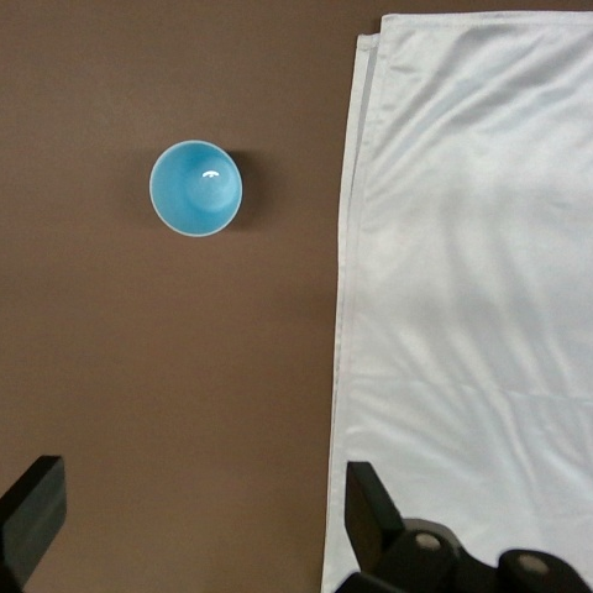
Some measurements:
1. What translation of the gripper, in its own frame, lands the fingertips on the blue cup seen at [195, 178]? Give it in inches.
The gripper should go 1.2 inches to the left, 6.1 inches up and 12.4 inches forward.
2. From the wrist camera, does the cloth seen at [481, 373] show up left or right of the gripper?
Right, no doubt.
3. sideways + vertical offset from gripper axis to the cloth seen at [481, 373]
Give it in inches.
To line the gripper up with the cloth seen at [481, 373] in its own frame, it should move 10.3 inches to the right and 1.6 inches down.
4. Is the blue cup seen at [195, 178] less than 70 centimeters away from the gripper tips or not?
Yep
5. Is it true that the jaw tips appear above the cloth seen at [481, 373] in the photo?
Nope.
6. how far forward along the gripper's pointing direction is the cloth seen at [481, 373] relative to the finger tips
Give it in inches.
It's 12.7 inches.
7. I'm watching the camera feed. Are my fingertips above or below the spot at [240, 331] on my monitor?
In the picture, the fingertips are below the spot at [240, 331].
